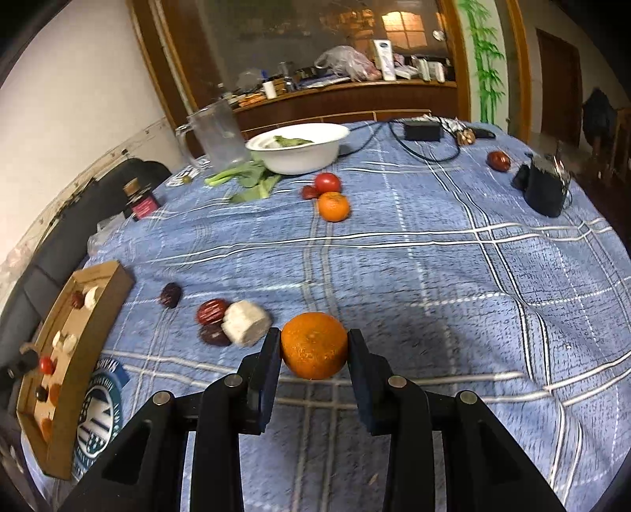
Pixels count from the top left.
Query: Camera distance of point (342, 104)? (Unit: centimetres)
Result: 71.0 centimetres.
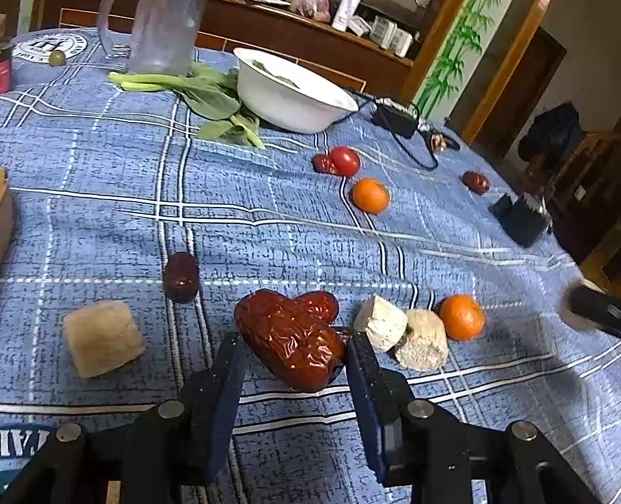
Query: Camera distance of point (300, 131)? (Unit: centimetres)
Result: 35.9 centimetres.
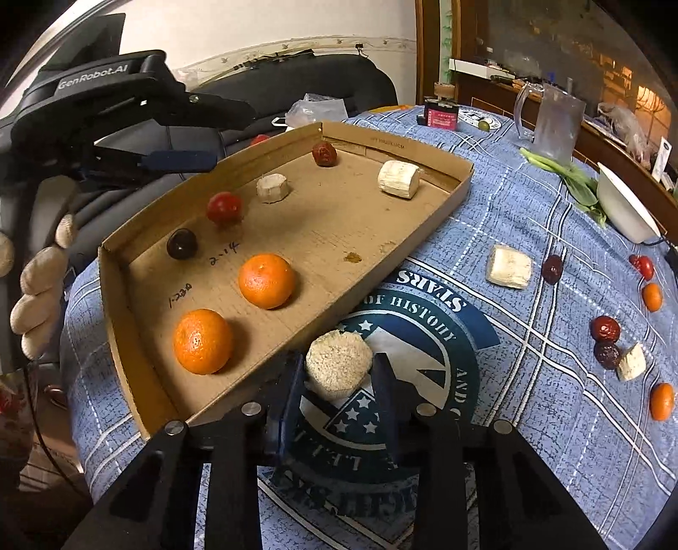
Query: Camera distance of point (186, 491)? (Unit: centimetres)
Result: 4.6 centimetres.
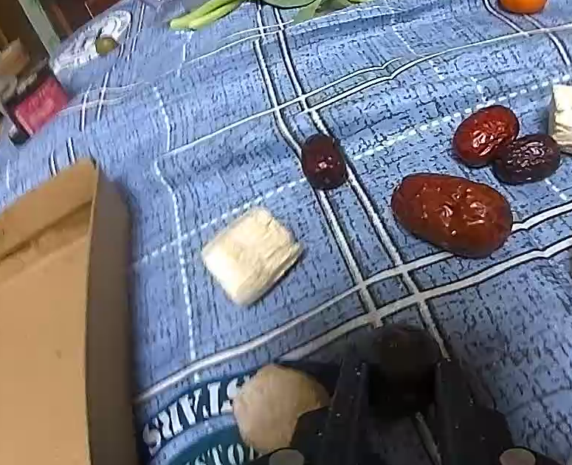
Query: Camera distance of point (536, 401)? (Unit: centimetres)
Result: 11.1 centimetres.
